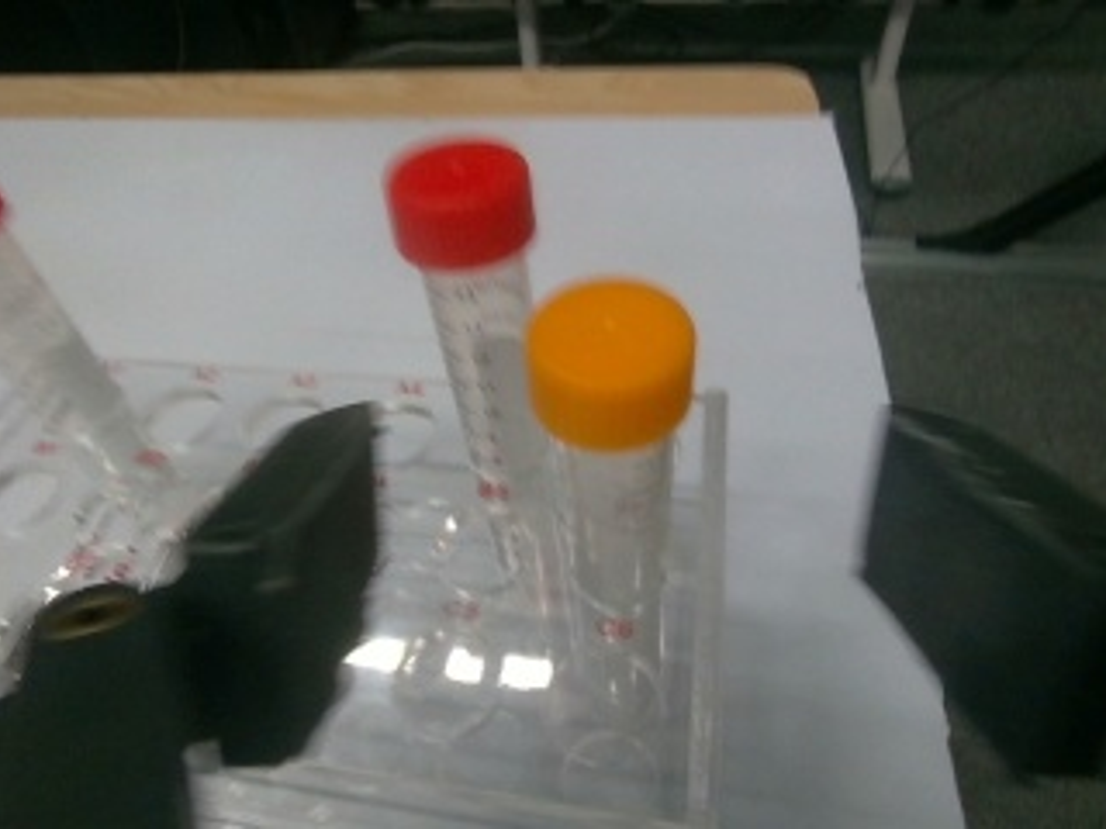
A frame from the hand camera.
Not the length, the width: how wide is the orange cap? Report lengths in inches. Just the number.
0.8
